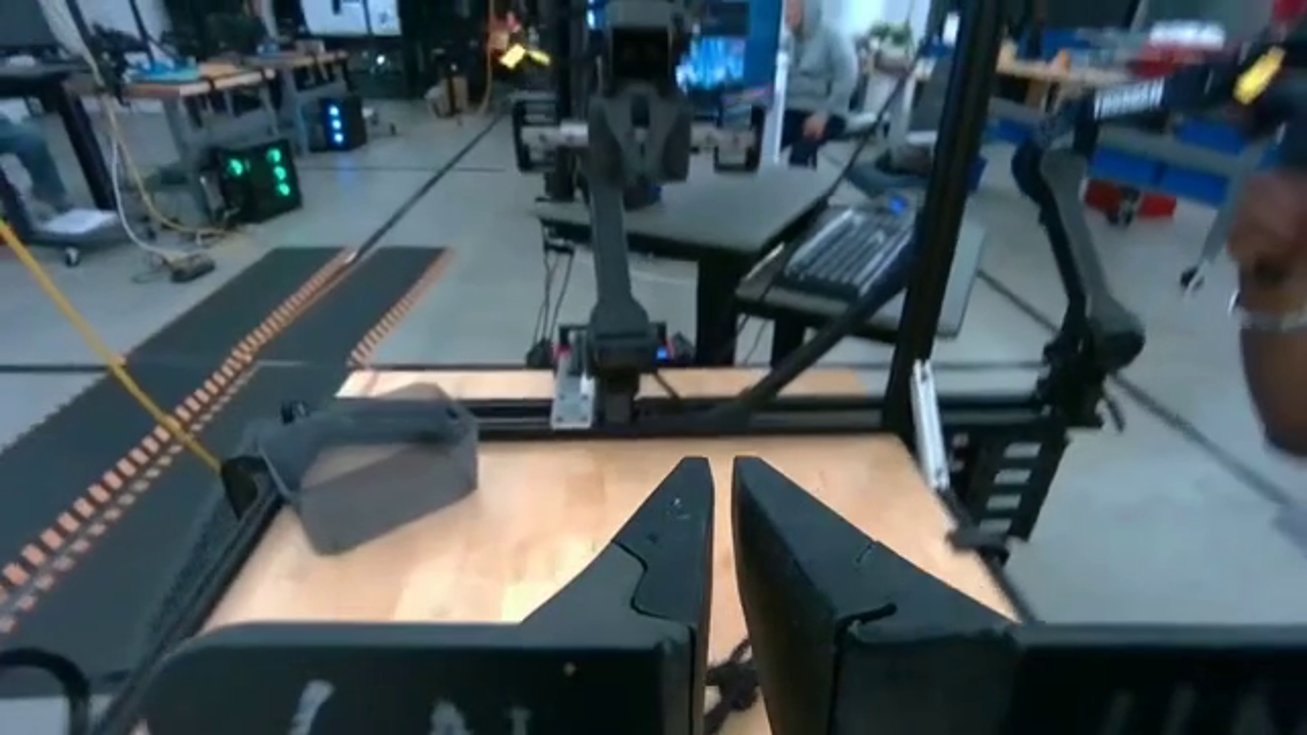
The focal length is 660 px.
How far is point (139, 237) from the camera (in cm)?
373.3
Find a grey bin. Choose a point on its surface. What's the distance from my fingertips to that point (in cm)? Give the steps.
Where the fingertips would meet: at (720, 489), depth: about 11.0 cm
Grey bin: at (348, 472), depth: about 65.3 cm
Ahead = object depth - fingertip depth = 65.3 - 11.0 = 54.3 cm
Right of the fingertips: about -31.8 cm
Down from the fingertips: about 7.9 cm
Total distance = sqrt(ahead^2 + right^2 + down^2) = sqrt(54.3^2 + (-31.8)^2 + 7.9^2) = 63.4 cm
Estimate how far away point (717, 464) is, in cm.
78.6
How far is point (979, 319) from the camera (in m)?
3.24
